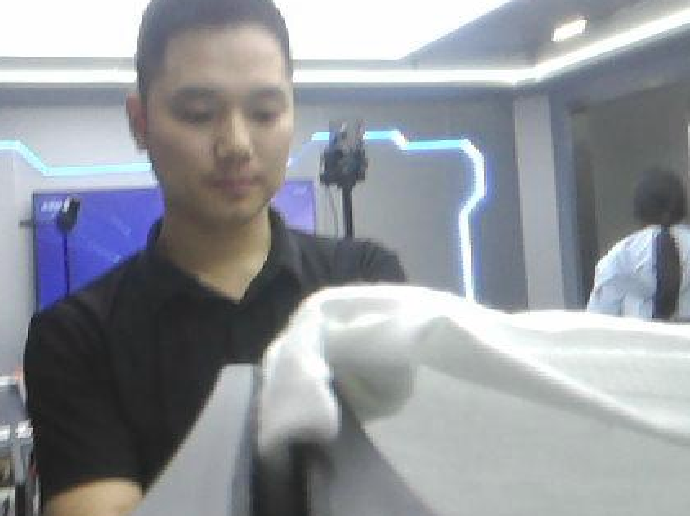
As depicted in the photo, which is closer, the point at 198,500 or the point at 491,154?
the point at 198,500

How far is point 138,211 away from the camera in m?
4.92

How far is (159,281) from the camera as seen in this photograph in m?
0.79

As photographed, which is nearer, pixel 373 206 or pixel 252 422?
pixel 252 422

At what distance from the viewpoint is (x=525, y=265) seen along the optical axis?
5.78m

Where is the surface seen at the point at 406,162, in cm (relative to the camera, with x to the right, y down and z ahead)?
(41.6, -65.5, 554.5)

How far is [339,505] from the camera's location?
8.1 centimetres

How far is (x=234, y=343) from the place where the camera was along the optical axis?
2.569 feet

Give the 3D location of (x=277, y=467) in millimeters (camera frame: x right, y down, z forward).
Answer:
(-8, 25, 99)

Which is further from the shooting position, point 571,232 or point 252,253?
point 571,232

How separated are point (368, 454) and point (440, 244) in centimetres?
550.3

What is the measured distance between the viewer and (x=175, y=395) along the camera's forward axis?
0.76 meters

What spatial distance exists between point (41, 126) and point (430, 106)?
2615 mm

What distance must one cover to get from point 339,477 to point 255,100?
0.66m

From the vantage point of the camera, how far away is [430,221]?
218.53 inches

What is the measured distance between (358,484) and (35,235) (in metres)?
5.01

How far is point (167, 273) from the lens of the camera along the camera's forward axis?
790mm

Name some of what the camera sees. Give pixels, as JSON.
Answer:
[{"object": "T-shirt", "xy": [538, 415]}]
